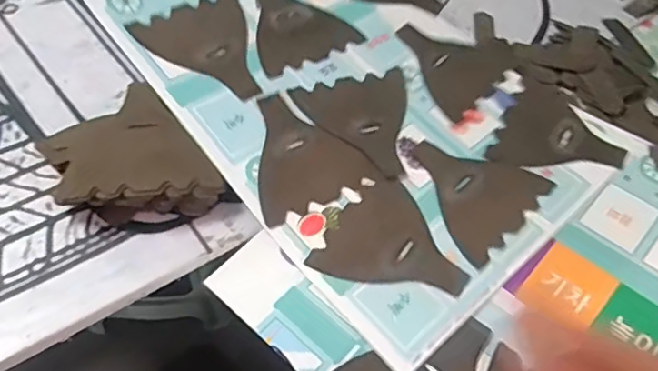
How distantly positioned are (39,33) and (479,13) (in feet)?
1.999

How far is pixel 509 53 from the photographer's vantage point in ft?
2.618

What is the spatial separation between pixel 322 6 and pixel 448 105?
21.0cm

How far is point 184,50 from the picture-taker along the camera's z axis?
65.3 cm

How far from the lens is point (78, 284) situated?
1.786 feet

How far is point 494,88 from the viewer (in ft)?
2.421

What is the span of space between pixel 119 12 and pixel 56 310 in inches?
13.17

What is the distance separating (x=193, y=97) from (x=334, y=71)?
0.179m

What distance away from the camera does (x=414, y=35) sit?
76.6 centimetres

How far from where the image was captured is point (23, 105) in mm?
673

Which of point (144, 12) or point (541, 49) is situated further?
point (541, 49)

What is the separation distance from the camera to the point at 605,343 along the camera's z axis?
0.959ft

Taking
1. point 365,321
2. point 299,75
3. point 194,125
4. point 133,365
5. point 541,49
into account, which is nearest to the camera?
point 365,321

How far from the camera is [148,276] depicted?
557 millimetres

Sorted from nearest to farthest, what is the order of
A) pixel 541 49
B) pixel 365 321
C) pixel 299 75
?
1. pixel 365 321
2. pixel 299 75
3. pixel 541 49

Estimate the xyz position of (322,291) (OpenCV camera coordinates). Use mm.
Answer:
(-7, 104, 566)

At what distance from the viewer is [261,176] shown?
608mm

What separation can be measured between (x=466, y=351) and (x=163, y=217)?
32.8cm

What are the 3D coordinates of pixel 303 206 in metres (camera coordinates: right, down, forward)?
(-0.028, 0.022, 0.603)

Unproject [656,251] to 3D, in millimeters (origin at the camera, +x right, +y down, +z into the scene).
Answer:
(344, 69, 622)

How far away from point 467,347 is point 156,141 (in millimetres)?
366

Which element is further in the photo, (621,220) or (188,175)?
(621,220)

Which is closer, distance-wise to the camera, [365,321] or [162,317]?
[365,321]
